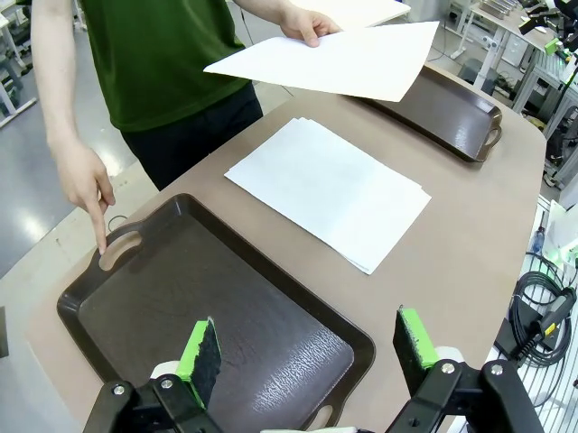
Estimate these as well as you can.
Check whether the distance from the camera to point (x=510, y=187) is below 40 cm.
no
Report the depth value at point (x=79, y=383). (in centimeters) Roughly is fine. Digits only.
36
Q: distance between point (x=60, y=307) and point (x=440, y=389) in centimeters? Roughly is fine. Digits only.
51
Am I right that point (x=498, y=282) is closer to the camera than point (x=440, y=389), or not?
no
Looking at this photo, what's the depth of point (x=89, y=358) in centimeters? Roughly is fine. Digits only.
36
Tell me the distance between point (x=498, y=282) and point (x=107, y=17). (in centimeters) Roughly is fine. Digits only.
79
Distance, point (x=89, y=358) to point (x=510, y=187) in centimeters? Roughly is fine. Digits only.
83
